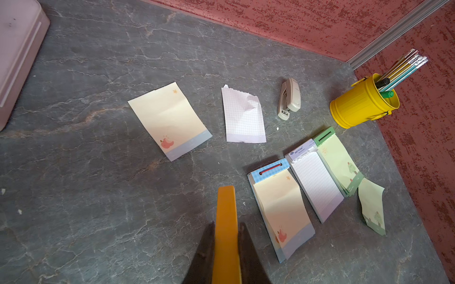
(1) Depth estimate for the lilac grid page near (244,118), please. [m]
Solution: 0.338 m
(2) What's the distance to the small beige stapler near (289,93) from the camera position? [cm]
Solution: 37.3 cm
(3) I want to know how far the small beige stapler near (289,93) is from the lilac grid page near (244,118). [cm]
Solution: 13.1 cm
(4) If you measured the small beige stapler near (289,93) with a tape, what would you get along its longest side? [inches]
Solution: 3.9 in
